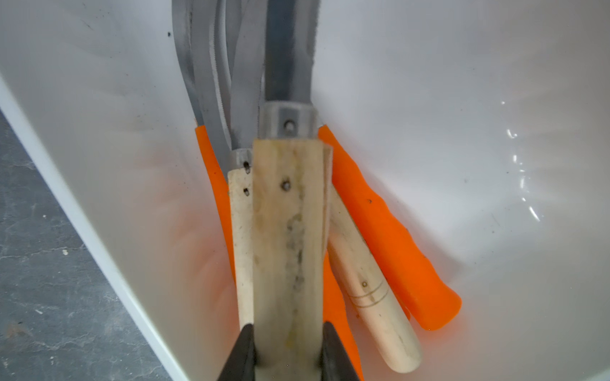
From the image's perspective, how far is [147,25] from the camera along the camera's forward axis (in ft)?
0.465

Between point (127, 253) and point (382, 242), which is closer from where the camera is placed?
point (127, 253)

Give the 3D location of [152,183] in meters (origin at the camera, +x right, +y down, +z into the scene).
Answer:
(-0.086, -0.003, 0.129)

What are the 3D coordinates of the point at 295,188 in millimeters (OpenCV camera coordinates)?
(-3, 0, 63)

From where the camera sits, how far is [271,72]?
0.217 feet

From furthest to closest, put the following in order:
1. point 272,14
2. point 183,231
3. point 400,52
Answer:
1. point 400,52
2. point 183,231
3. point 272,14

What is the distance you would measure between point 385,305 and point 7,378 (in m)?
0.296

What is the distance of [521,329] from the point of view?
148 millimetres

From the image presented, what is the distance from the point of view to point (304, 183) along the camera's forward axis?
6.3 centimetres

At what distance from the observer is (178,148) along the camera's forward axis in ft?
0.495

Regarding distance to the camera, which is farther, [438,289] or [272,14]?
[438,289]

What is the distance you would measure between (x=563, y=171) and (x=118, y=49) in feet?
0.905

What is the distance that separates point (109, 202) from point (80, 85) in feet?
0.188

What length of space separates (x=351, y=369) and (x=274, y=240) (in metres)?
0.037

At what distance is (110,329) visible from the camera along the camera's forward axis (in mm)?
172

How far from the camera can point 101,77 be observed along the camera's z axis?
0.407 feet

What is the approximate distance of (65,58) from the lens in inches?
4.27

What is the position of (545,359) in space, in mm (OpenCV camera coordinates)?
(125, 83, 133)

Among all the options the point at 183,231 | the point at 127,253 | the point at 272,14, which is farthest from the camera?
the point at 183,231

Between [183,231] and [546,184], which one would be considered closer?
[183,231]

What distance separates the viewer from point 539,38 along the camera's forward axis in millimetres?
142

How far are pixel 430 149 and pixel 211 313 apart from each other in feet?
0.559

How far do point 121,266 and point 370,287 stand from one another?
12.1 centimetres
